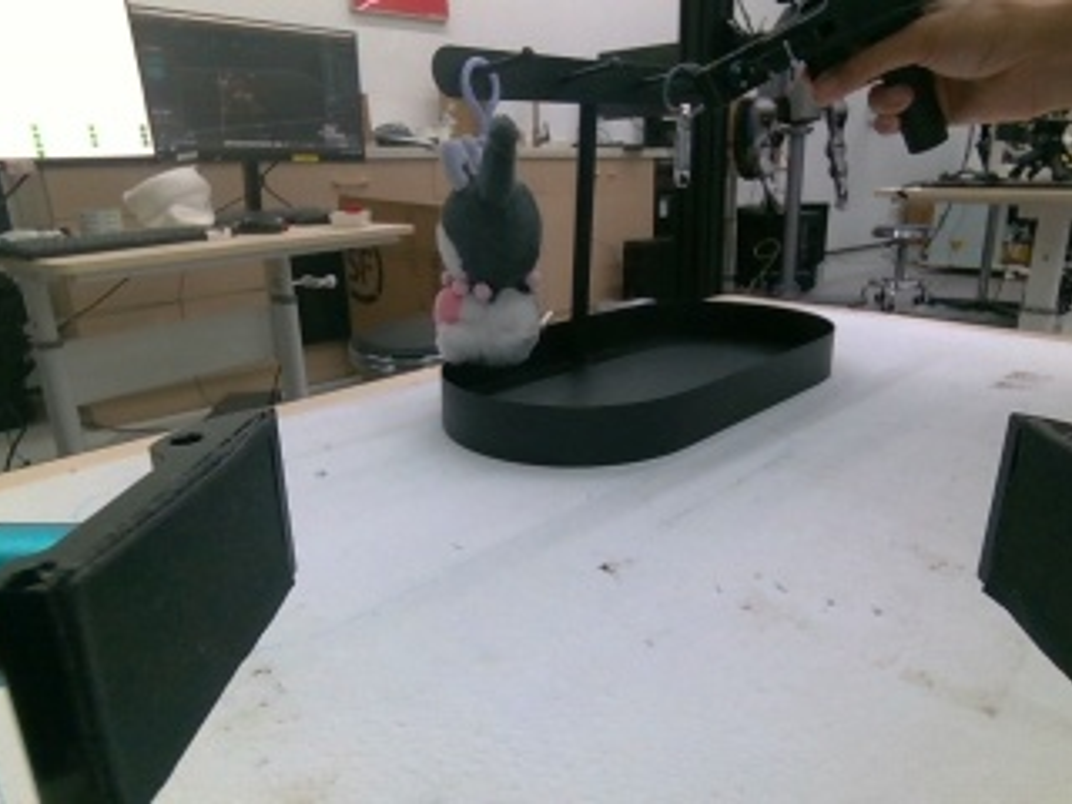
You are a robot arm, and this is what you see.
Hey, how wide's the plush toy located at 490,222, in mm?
53 millimetres
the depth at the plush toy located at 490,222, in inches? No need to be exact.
The depth is 14 inches.
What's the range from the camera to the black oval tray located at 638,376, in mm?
Estimated at 476 millimetres.
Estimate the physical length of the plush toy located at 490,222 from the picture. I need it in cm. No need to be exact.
Estimated 13 centimetres.
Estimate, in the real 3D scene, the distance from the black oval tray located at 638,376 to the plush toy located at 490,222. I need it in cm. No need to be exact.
They're about 16 centimetres apart.
